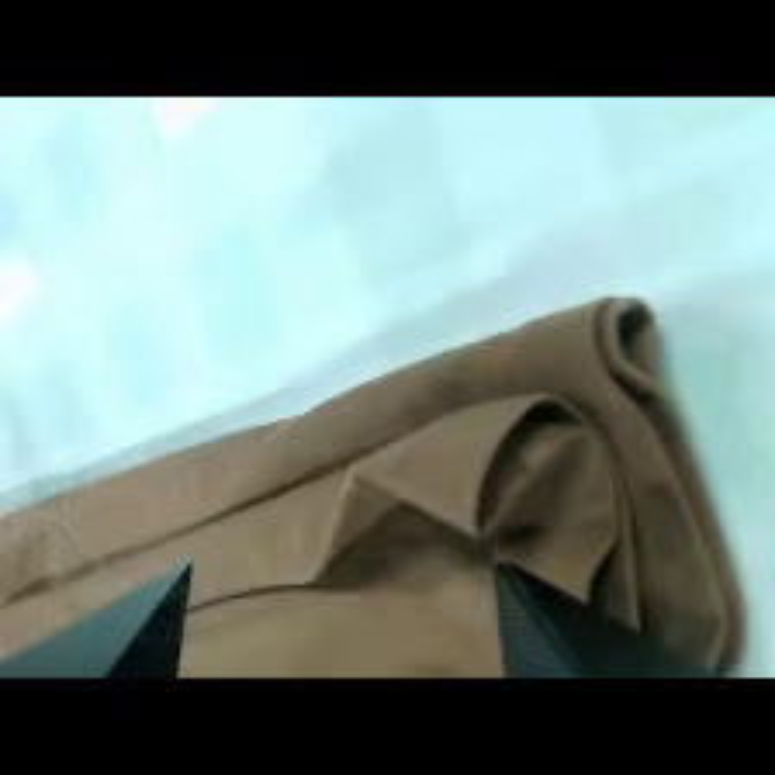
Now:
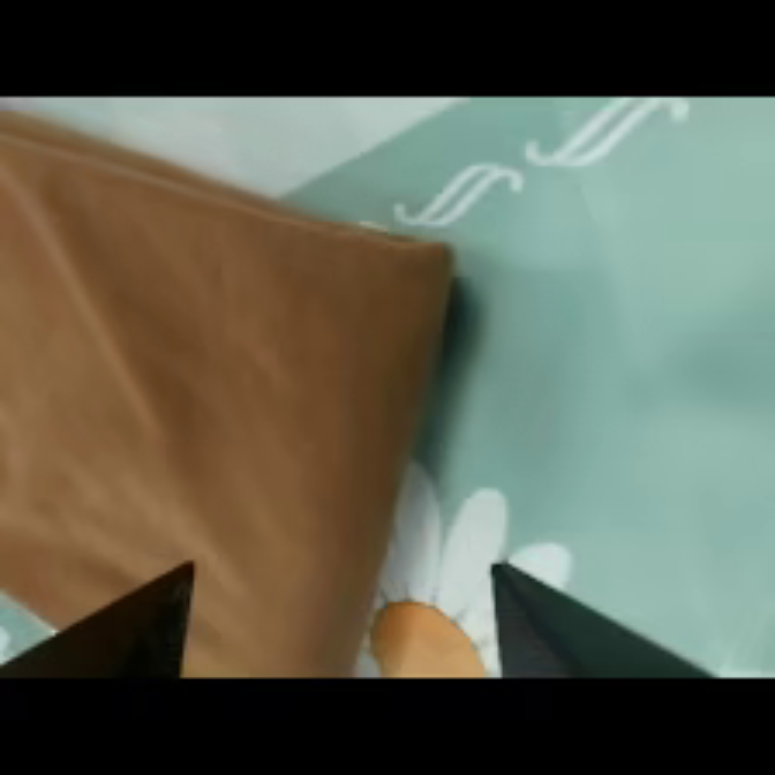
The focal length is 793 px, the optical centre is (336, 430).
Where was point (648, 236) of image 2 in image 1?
out of view
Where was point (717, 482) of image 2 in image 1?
out of view
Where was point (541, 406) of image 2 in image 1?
out of view
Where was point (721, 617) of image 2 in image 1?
out of view
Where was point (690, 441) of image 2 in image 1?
out of view
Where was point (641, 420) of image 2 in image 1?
out of view
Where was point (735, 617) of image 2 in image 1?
out of view
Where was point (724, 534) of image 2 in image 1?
out of view
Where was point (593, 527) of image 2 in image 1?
out of view
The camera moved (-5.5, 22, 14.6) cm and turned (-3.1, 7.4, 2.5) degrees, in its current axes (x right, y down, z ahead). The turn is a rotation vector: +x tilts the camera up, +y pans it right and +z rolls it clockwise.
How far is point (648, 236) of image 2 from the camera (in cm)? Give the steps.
In image 1: out of view, so can't triangulate
Estimated depth ≈ 16.1 cm
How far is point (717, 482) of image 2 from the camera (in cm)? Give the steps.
In image 1: out of view, so can't triangulate
Estimated depth ≈ 16.8 cm
